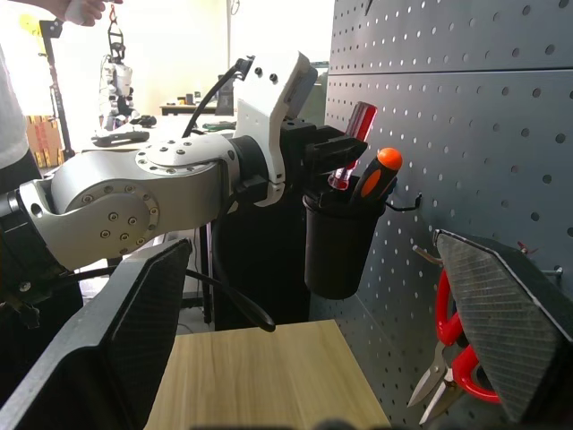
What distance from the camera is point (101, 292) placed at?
0.071m

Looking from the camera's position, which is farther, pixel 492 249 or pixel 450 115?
pixel 450 115

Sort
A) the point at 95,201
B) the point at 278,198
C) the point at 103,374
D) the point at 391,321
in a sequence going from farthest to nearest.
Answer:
the point at 391,321, the point at 278,198, the point at 95,201, the point at 103,374

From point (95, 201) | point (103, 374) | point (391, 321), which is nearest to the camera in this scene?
point (103, 374)

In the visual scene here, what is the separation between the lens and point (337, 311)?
603mm

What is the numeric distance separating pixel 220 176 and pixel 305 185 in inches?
3.04

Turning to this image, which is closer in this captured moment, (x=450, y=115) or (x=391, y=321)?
(x=450, y=115)

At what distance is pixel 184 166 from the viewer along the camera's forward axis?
0.753ft

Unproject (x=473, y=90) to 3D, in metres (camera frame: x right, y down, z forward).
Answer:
(0.147, -0.094, 0.267)

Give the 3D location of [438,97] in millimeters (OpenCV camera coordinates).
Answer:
(139, -103, 310)

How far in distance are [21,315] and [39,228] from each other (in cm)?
6.3

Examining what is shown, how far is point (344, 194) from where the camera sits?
1.090 ft

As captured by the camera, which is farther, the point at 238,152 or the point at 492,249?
the point at 238,152

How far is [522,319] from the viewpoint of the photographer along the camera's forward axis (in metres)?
0.069

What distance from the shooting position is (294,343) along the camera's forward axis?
1.748 feet

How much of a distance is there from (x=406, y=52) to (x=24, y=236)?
0.363m

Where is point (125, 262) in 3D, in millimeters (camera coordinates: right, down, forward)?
(-36, 11, 82)

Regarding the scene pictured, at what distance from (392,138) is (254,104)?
0.663 feet

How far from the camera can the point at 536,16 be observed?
213 millimetres

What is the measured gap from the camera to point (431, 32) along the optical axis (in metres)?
0.316

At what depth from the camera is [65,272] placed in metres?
0.218

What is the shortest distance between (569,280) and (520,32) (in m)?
0.156

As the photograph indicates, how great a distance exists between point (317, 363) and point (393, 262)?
0.203 m
